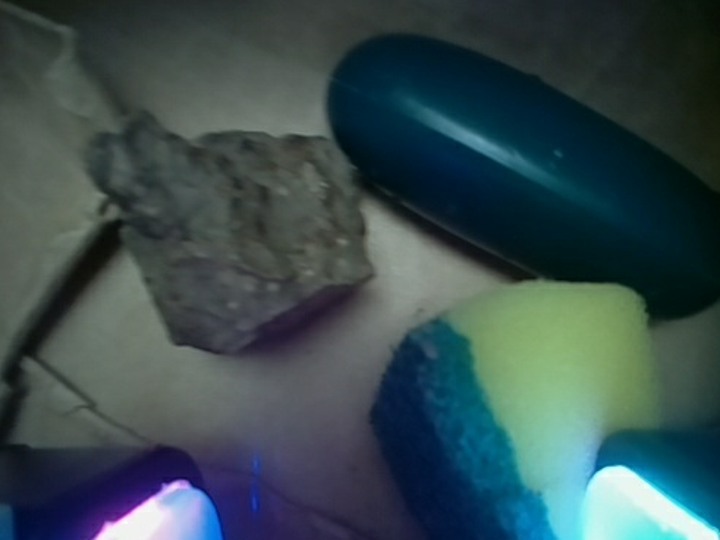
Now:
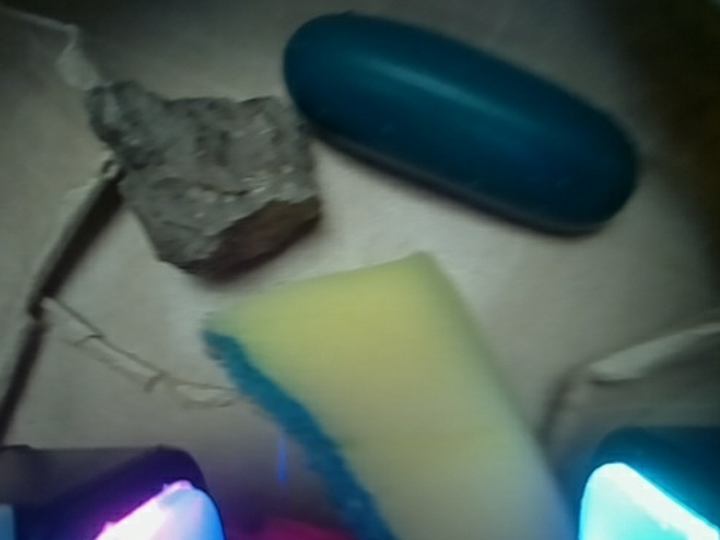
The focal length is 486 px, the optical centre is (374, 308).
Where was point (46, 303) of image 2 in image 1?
[26, 363]
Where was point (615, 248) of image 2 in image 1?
[694, 330]
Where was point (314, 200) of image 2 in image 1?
[367, 276]
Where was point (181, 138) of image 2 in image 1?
[210, 202]
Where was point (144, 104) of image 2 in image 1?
[163, 155]
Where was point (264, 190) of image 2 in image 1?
[314, 273]
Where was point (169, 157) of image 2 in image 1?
[195, 229]
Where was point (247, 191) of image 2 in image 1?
[293, 277]
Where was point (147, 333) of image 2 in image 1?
[150, 405]
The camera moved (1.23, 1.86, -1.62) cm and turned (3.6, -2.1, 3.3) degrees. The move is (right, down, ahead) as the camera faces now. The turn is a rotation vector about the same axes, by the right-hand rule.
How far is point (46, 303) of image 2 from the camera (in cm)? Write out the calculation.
In image 1: (26, 363)
Lens distortion: too large to triangulate
Depth by eye ≈ 9.6 cm
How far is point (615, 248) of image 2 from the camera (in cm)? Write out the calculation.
In image 1: (694, 330)
Lens distortion: too large to triangulate
Depth by eye ≈ 10.2 cm
